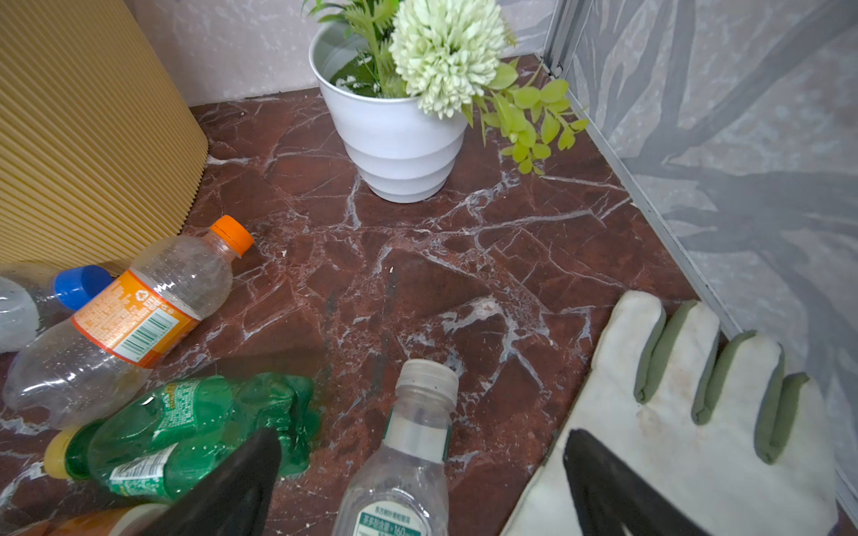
Measuring each object's horizontal distance from the right edge of the image, which is farther, the green bottle at x=150, y=451 or the white work glove at x=698, y=462? Answer: the green bottle
Suppose the image were accidentally flipped horizontally. Would the green bottle at x=150, y=451 then show up to the right or left of the white work glove at x=698, y=462? Answer: right
